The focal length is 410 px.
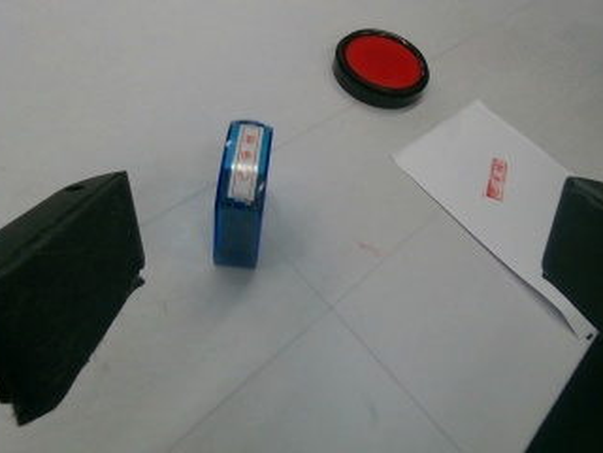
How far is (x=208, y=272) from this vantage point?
198 mm

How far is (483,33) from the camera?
0.348 m

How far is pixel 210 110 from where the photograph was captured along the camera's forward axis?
25.2 centimetres

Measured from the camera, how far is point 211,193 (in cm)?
22.2

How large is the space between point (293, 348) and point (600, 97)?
0.335 m

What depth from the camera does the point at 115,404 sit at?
164mm

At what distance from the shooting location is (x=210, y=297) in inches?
7.58

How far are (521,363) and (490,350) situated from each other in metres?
0.017

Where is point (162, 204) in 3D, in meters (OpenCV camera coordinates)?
(-0.071, -0.011, 0.213)

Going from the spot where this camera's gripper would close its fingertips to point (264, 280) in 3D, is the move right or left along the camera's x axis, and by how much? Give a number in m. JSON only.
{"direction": "left", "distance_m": 0.026}

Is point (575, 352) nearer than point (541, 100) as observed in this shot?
Yes

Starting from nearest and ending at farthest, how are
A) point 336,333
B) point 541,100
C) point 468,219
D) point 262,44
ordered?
point 336,333
point 468,219
point 262,44
point 541,100

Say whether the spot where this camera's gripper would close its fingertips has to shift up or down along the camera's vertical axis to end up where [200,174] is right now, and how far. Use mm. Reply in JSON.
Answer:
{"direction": "up", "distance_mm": 24}

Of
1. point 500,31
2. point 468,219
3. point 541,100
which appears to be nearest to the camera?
point 468,219

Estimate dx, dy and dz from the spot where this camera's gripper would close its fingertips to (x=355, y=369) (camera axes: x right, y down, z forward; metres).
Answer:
(0.017, 0.070, 0.079)

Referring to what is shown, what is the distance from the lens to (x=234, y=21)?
11.73 inches

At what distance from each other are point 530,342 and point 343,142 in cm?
15.4

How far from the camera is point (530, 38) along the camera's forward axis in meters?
0.358

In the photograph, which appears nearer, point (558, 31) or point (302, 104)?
point (302, 104)

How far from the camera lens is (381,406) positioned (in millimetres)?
180

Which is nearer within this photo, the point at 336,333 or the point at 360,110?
the point at 336,333

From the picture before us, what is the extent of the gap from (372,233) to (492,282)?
0.072 meters

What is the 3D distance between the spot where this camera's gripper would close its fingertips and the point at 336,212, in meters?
0.123

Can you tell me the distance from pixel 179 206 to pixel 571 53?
0.368m

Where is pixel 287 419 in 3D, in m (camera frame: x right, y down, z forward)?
(-0.006, 0.081, 0.171)

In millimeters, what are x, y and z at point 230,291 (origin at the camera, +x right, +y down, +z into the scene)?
(-33, 31, 196)

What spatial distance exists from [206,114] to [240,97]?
1.04 inches
